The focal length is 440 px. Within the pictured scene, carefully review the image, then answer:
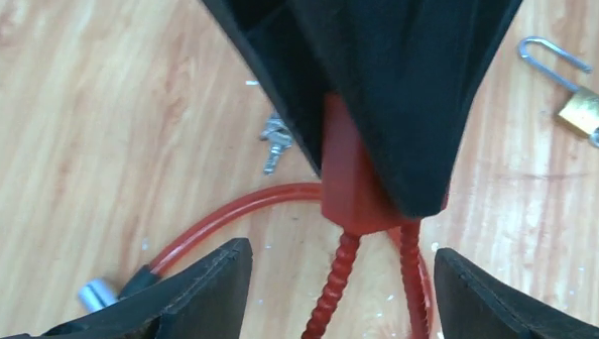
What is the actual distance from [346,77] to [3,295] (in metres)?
0.392

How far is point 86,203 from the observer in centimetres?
36.6

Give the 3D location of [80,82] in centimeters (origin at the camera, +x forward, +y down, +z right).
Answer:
(40.2, -7.5, -18.9)

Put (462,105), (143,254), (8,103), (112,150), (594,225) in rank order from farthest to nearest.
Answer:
(8,103)
(112,150)
(143,254)
(594,225)
(462,105)

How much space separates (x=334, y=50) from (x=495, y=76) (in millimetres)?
291

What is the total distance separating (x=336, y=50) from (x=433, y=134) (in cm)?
2.9

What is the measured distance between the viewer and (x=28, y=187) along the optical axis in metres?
0.383

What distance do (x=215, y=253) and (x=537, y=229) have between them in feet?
0.796

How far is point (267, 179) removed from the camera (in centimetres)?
33.8

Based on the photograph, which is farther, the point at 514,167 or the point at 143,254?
the point at 143,254

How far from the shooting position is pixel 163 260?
324 mm

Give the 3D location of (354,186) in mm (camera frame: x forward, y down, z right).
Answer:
(94, 4, 12)

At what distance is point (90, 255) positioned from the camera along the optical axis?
353 mm

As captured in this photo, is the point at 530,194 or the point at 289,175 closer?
the point at 530,194

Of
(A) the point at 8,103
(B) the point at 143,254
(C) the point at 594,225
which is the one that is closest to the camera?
(C) the point at 594,225

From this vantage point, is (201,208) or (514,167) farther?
(201,208)

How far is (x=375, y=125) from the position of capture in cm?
7.8

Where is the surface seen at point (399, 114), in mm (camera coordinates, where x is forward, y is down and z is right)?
(79, -10, 18)

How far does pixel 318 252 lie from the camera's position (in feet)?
1.026

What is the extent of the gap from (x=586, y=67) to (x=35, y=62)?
18.09 inches

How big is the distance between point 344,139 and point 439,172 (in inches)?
0.85

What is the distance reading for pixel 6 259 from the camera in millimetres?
368

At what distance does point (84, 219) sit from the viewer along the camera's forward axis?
0.363 metres
